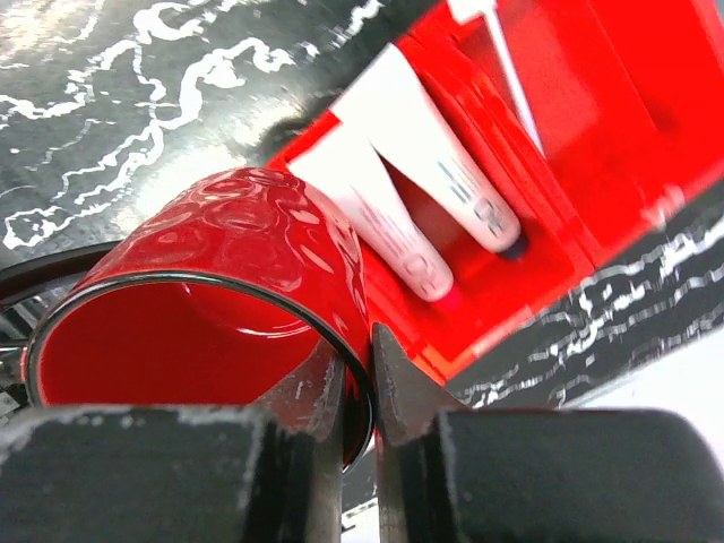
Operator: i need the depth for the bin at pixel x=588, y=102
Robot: 31.5 centimetres
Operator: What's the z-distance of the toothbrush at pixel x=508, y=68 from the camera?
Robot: 26.4 centimetres
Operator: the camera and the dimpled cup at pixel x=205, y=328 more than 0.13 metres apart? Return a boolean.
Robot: True
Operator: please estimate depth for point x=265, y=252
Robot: 10.9 centimetres
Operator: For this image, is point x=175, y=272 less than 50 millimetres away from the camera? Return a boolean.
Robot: False
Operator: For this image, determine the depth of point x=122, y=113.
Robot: 29.1 centimetres
